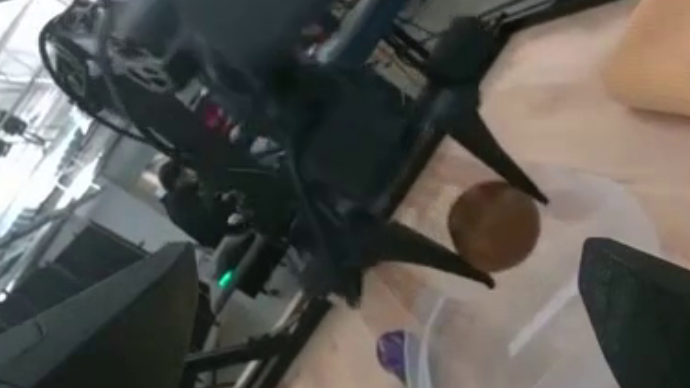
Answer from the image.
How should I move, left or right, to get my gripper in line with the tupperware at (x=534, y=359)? right
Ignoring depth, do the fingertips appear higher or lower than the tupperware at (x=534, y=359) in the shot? higher
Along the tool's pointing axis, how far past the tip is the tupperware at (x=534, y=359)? around 8.0in
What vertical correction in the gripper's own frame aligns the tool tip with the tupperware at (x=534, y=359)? down: 7.3in
